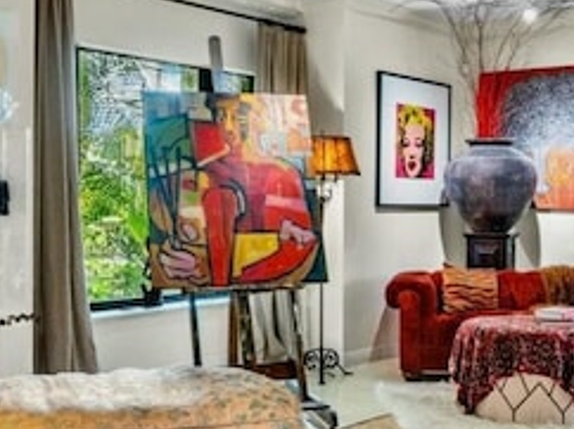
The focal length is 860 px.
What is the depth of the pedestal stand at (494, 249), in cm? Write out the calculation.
Edges: (465, 251), (516, 251)
True size: about 37.4 cm
Size in pixels = 516 - 465 = 51 px
Distance from the camera = focal length * true size / size in pixels = 860 * 37.4 / 51 = 630.7 cm
